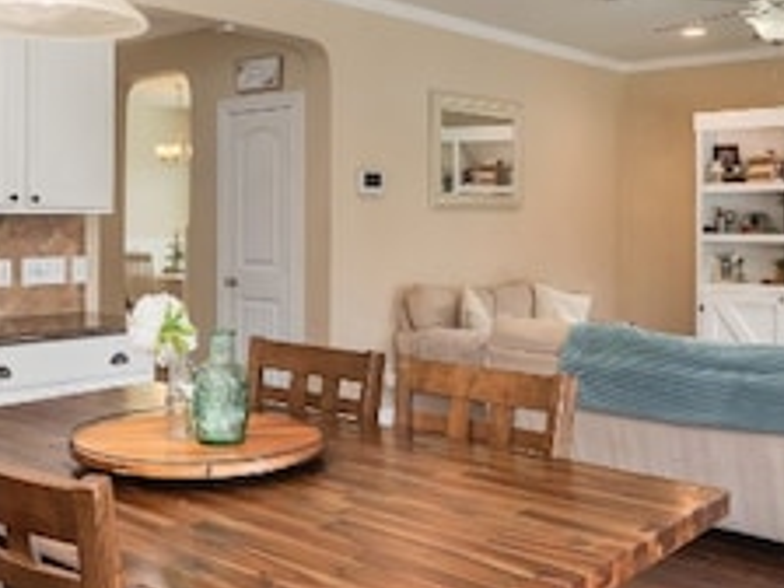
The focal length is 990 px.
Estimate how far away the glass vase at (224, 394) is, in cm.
193.2
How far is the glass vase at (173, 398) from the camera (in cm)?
212.7
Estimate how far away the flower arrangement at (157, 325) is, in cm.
202.7
